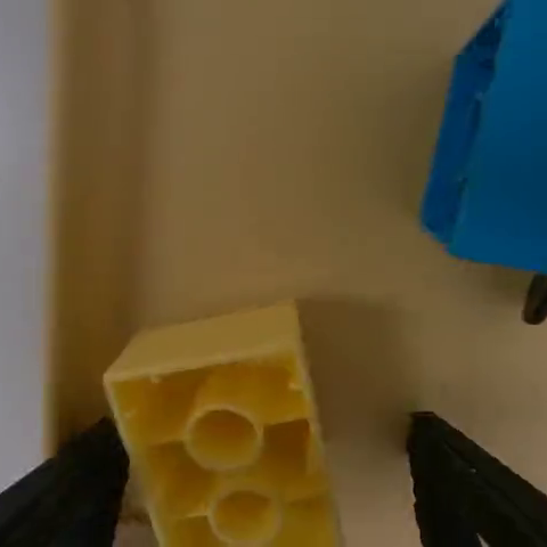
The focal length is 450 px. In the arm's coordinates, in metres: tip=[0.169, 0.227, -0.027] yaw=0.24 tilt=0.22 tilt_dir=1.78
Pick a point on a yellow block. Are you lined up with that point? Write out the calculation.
Yellow block: pixel (225, 438)
Spot straight below the gripper: (269, 439)
Error right in the image ≈ -0.008 m
Error up in the image ≈ 0.010 m
Image right, in the arm's axes = (cos(yaw), sin(yaw)) = (cos(0.24), sin(0.24)) = (0.971, 0.238)
Image up, in the arm's axes = (-sin(yaw), cos(yaw)) = (-0.238, 0.971)
Move = error right × image right + error up × image up = -0.008 × (0.971, 0.238) + 0.010 × (-0.238, 0.971) = (-0.010, 0.008) m
New position = tip + move = (0.169, 0.227) + (-0.010, 0.008) = (0.159, 0.235) m
Distance to move = √((-0.010)² + 0.008²) = 0.013 m
Lined up (within 0.02 m)? 0.013 < 0.02, so yes
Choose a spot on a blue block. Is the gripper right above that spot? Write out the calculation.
Blue block: pixel (543, 137)
Spot straight below the gripper: (269, 439)
Error right in the image ≈ 0.034 m
Error up in the image ≈ 0.059 m
Image right, in the arm's axes = (cos(yaw), sin(yaw)) = (cos(0.24), sin(0.24)) = (0.971, 0.238)
Image up, in the arm's axes = (-sin(yaw), cos(yaw)) = (-0.238, 0.971)
Move = error right × image right + error up × image up = 0.034 × (0.971, 0.238) + 0.059 × (-0.238, 0.971) = (0.019, 0.065) m
New position = tip + move = (0.169, 0.227) + (0.019, 0.065) = (0.188, 0.292) m
Distance to move = √(0.019² + 0.065²) = 0.068 m
Lined up (within 0.02 m)? 0.068 ≥ 0.02, so no
